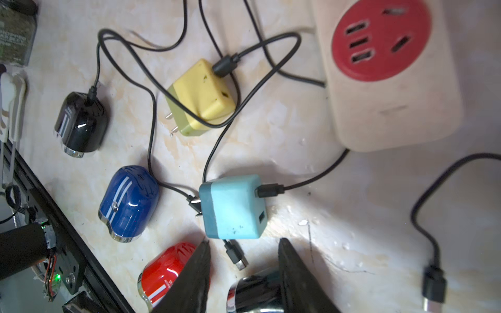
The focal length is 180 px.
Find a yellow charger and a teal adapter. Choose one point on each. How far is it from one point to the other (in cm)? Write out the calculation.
Yellow charger: at (201, 90), depth: about 13.1 cm
Teal adapter: at (233, 208), depth: about 12.7 cm
Offset across the image: about 8.4 cm
Depth offset = 13.1 - 12.7 = 0.4 cm
Distance = sqrt(offset across the image^2 + depth offset^2) = sqrt(8.4^2 + 0.4^2) = 8.4 cm
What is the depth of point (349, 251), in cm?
12.1
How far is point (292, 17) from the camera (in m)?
0.12
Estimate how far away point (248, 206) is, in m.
0.12
